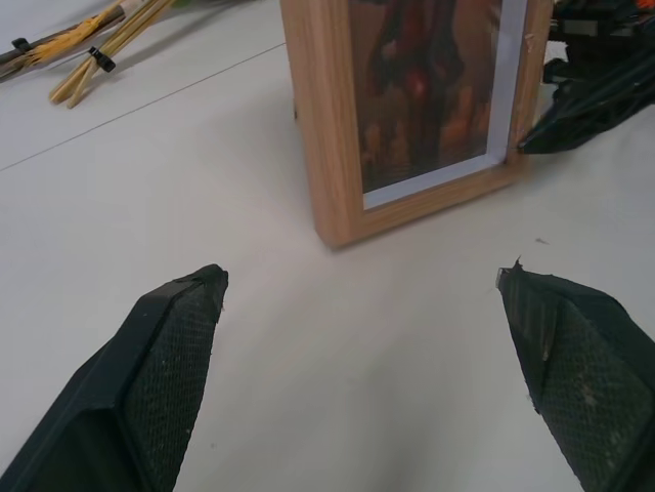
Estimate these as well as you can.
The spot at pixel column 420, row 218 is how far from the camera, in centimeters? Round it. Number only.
21
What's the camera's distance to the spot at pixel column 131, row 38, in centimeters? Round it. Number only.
31
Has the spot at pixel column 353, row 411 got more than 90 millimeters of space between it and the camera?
yes
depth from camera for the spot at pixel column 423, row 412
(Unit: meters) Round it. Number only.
0.14
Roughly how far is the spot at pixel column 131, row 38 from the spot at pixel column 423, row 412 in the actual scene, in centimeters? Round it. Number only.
34
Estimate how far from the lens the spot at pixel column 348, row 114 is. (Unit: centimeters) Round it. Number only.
16
